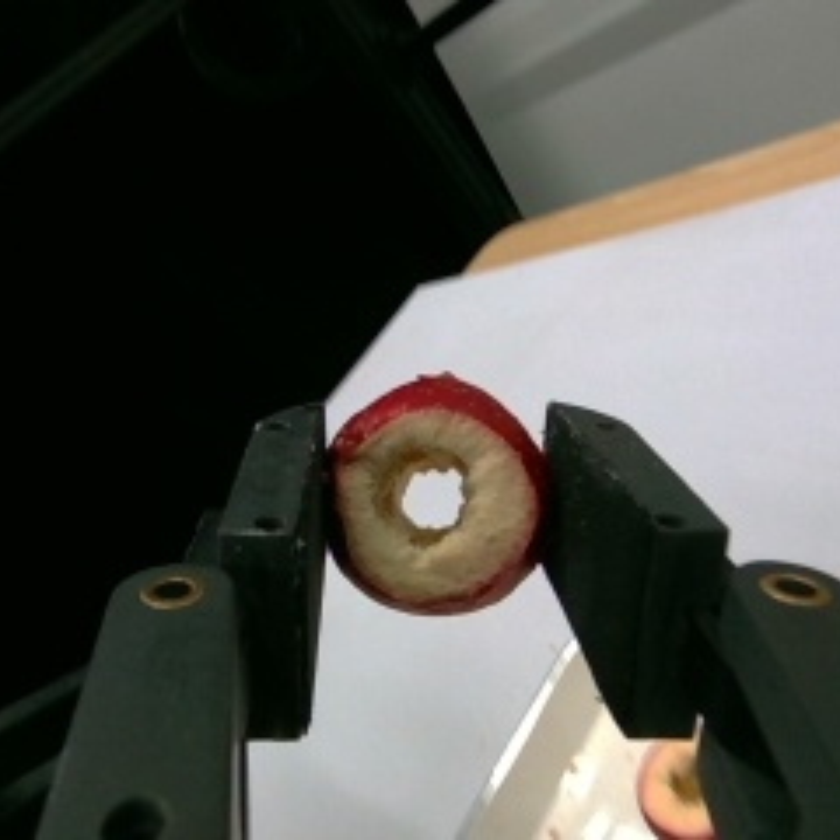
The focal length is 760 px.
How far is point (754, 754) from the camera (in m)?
0.06
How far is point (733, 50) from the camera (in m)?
1.41
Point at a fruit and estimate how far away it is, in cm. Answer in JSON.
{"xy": [435, 428], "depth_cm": 8.5}
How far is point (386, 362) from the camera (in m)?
0.56
